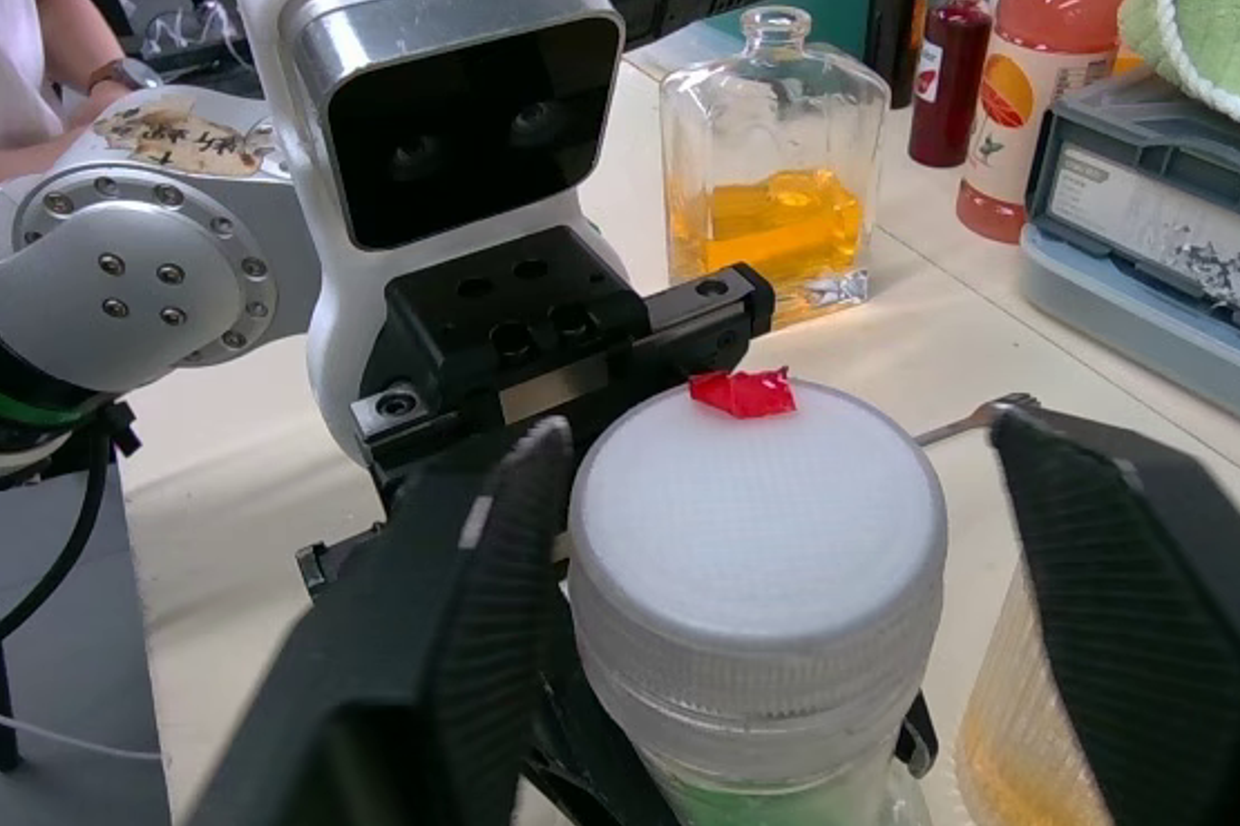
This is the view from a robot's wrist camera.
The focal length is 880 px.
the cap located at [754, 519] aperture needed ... 4 centimeters
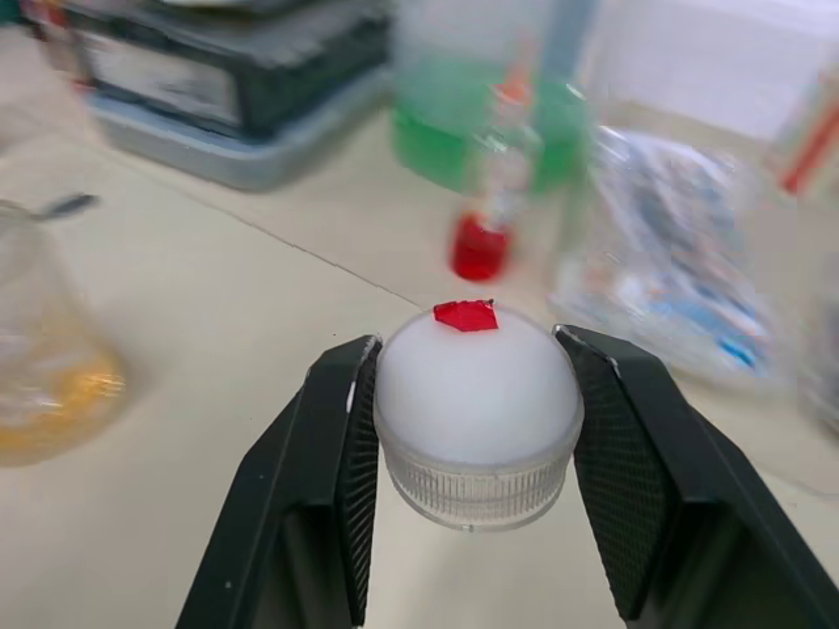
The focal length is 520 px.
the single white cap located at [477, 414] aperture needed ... 3 centimeters
